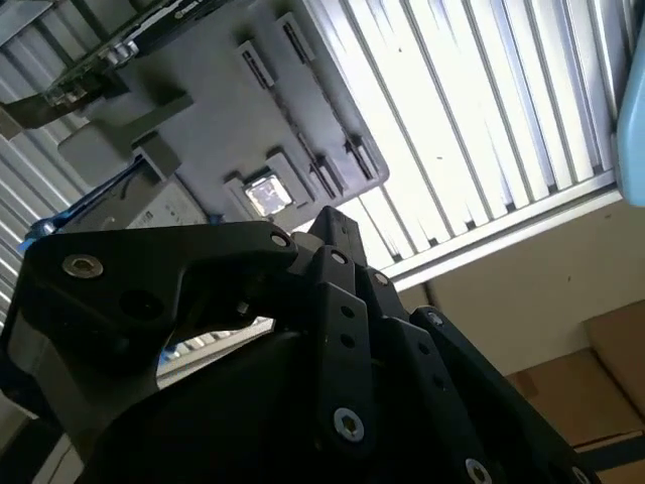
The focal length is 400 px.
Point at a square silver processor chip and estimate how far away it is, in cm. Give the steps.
Location: (267, 194)
Edge pixels: (258, 179), (278, 211)
Size in the image = sqrt((278 - 258)^2 + (211 - 179)^2) = 38 px
Real size: about 3.5 cm
Distance from the camera = focal length * real size / size in the image = 400 * 3.5 / 38 = 36.8 cm
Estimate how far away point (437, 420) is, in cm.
7.0
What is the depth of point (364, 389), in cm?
7.1
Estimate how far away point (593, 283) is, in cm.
132.3
